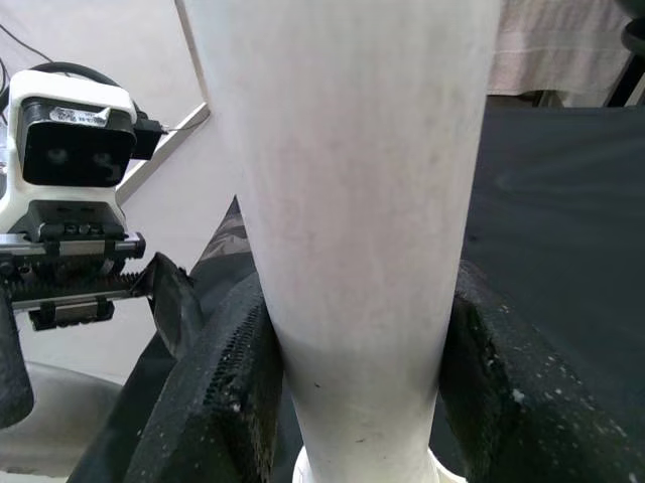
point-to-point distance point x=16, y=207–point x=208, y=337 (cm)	18.0
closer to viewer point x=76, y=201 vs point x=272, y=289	point x=272, y=289
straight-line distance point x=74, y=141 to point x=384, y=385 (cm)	18.3
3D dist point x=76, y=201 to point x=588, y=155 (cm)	36.0
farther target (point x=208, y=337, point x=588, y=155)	point x=588, y=155
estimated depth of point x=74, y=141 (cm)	18.5
